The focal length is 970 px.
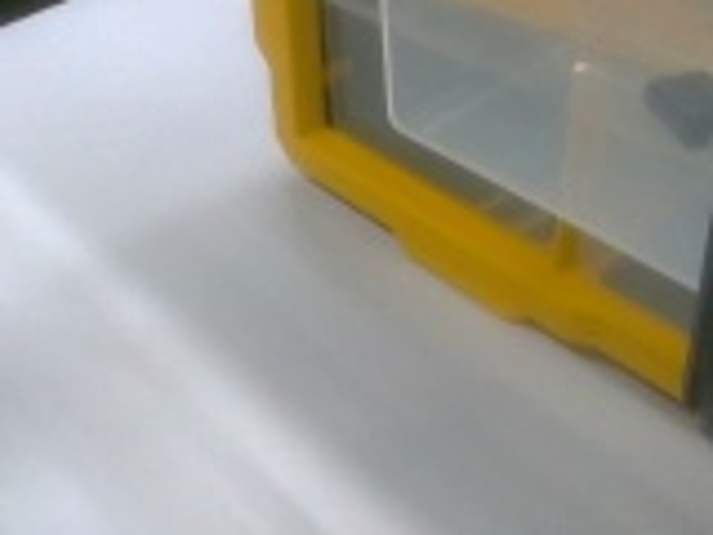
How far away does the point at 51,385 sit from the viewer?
1.057ft

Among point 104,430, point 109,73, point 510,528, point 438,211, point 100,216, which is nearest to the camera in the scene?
point 510,528

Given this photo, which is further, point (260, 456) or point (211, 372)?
point (211, 372)

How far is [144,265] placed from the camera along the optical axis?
36.9cm

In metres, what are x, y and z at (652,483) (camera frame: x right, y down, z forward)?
(0.082, 0.060, 0.293)

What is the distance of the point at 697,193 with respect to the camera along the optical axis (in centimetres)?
17.5

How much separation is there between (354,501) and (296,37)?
0.174 metres

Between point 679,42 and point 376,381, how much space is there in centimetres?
18.1

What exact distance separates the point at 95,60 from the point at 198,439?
262 millimetres

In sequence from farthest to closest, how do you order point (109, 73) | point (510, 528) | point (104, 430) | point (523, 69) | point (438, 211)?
point (109, 73), point (438, 211), point (104, 430), point (510, 528), point (523, 69)

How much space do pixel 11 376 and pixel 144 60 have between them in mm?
220

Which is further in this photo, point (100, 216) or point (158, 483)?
point (100, 216)

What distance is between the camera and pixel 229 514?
0.935ft

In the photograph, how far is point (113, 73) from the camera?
18.89 inches

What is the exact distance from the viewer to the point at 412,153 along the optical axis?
36.7 cm

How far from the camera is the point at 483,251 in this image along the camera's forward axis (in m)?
0.338

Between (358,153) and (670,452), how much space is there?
0.512 ft

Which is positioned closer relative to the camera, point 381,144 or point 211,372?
point 211,372

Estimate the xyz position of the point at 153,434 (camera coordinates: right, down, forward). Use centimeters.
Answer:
(-6.5, 5.3, 30.7)

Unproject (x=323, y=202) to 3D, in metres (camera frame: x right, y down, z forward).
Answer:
(-0.015, -0.026, 0.395)

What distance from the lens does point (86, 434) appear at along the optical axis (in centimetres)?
30.7

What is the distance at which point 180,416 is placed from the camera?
31.2 centimetres

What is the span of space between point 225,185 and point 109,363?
10.6 cm
